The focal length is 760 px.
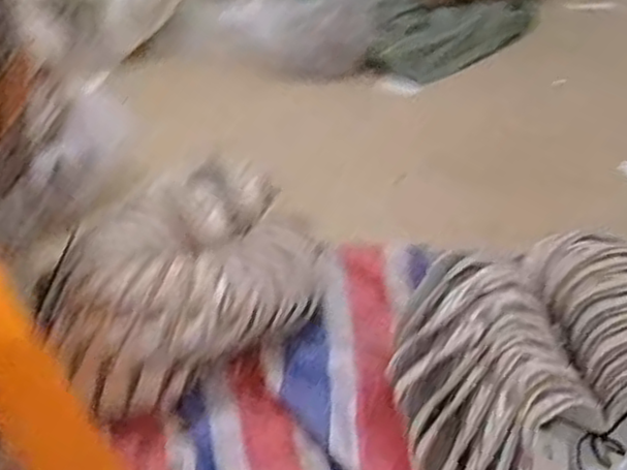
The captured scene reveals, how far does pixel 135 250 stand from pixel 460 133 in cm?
99.2

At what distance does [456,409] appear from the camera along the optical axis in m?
0.910

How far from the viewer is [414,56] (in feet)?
5.738

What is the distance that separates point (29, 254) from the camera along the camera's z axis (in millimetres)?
1280

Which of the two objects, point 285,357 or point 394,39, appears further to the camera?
point 394,39

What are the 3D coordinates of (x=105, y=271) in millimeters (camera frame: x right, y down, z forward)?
(-293, 51, 1058)

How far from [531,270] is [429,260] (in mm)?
206

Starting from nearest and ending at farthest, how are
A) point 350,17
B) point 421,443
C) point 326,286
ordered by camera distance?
point 421,443
point 326,286
point 350,17

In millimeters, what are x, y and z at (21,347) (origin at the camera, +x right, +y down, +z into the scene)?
(-265, 102, 677)

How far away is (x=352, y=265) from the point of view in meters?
1.216

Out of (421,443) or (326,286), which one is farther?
(326,286)

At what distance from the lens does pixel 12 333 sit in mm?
668

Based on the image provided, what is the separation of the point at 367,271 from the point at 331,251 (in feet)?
0.217

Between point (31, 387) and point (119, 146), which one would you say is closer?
point (31, 387)

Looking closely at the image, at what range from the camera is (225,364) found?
107.5cm

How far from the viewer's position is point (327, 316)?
113.7cm

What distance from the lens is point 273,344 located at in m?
1.107

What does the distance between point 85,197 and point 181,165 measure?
265mm

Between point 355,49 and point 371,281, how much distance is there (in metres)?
0.721

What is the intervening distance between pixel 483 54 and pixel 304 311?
955 millimetres

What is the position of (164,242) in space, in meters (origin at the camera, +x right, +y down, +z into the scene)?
(-0.220, 0.011, 1.114)

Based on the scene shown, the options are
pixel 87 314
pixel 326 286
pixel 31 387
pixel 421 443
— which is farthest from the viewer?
pixel 326 286

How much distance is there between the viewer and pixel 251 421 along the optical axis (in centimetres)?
101.5
